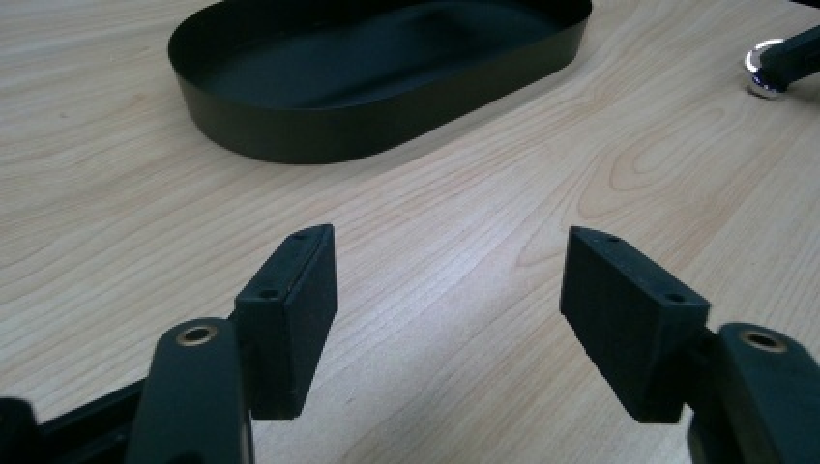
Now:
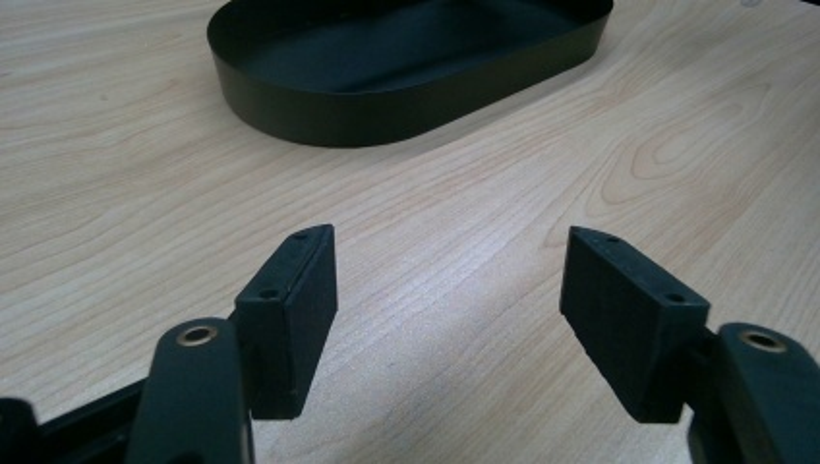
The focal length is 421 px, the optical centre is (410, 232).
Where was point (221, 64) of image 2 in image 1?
[182, 80]
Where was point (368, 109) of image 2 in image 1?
[334, 124]
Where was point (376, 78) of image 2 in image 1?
[348, 89]
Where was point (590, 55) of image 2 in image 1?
[570, 60]
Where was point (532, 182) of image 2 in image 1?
[507, 197]
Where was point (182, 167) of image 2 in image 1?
[141, 188]
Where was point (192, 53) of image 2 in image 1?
[159, 66]
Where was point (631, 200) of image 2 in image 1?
[609, 213]
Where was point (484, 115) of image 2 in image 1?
[459, 125]
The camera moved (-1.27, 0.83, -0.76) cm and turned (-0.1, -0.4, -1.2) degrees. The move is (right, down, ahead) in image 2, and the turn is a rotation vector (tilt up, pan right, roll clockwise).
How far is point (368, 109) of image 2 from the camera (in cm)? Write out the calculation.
In image 1: (334, 124)
Lens distortion: small
With the camera's turn undone = (334, 124) rotated by (0.1, 0.4, 1.2) degrees = (339, 122)
Shift in x = 339 - 368 = -29 px
Pixels from centre = 339 - 410 = -71 px
Depth = (focal length * move right - pixels from centre * move ahead) / shift = (421 * (-1.27) - (-71) * (-0.76)) / (-29) = (-534.67 - 53.96) / (-29) = -588.63 / (-29) = 20.3 cm
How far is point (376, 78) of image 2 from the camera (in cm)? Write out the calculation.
In image 1: (348, 89)
Lens distortion: small
With the camera's turn undone = (348, 89) rotated by (0.1, 0.4, 1.2) degrees = (354, 87)
Shift in x = 354 - 376 = -22 px
Pixels from centre = 354 - 410 = -56 px
Depth = (focal length * move right - pixels from centre * move ahead) / shift = (421 * (-1.27) - (-56) * (-0.76)) / (-22) = (-534.67 - 42.56) / (-22) = -577.23 / (-22) = 26.2 cm
